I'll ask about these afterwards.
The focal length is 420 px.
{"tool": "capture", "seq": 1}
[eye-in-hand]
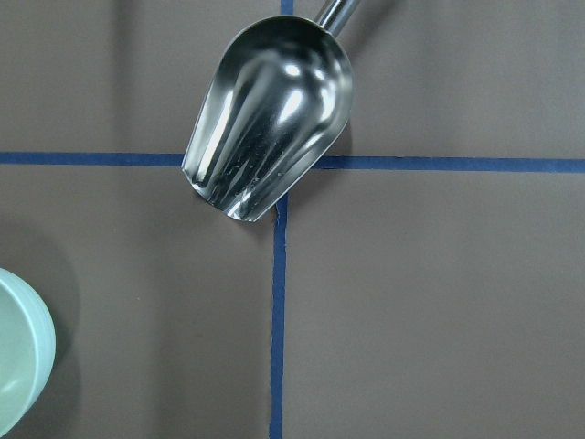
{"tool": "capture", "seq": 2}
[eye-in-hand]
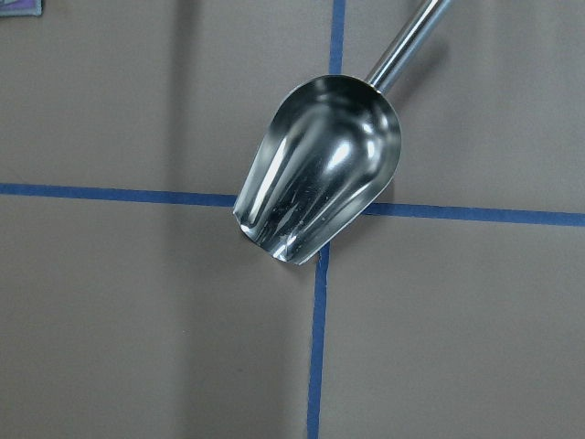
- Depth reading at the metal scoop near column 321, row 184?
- 321mm
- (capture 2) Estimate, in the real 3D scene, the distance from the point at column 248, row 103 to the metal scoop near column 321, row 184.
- 96mm
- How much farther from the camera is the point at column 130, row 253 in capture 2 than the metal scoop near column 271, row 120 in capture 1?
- 55mm
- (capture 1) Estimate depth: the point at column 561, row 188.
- 314mm
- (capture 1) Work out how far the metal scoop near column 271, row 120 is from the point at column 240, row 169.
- 42mm
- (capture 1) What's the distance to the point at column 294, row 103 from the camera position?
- 302mm
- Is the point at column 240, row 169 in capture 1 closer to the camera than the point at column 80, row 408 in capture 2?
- yes
